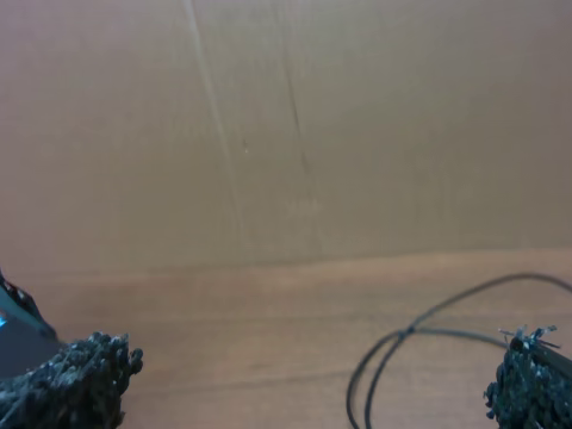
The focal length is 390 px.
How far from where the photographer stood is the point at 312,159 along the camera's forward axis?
25.38 inches

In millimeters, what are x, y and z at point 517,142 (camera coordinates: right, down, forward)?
(345, -107, 546)

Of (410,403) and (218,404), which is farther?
(218,404)

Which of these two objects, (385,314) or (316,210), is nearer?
(385,314)

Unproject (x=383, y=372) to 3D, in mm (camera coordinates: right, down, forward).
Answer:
(114, 185, 445)

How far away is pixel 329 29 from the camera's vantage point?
0.56 meters

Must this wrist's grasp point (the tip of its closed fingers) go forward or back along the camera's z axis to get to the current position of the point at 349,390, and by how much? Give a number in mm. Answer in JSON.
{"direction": "forward", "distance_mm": 338}

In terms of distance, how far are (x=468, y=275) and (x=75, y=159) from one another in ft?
2.42

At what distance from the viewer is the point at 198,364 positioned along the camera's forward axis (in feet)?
1.77

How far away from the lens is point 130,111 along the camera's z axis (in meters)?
0.70

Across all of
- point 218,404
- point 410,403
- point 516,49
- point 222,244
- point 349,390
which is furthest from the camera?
point 222,244

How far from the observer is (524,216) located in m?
0.58

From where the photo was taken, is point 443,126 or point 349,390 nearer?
point 349,390

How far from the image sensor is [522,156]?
55.2 cm

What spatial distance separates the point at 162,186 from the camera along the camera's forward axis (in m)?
0.75

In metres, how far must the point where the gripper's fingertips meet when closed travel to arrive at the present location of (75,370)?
0.05

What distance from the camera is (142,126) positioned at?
0.70 meters

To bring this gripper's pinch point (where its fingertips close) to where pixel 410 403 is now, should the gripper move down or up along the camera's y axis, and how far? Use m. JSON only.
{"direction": "down", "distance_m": 0.165}

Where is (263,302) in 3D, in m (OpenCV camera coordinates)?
(-0.034, 0.143, 0.636)

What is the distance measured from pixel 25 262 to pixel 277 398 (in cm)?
75.7

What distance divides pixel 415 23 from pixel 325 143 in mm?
217

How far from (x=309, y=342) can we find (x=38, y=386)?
1.583 feet

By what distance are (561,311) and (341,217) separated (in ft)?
1.15

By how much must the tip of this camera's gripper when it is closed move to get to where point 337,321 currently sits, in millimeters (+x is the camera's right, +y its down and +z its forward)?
(67, 117, 452)

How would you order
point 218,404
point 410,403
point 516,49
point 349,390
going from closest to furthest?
1. point 410,403
2. point 349,390
3. point 218,404
4. point 516,49

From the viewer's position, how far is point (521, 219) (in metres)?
0.59

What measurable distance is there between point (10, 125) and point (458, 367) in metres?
0.88
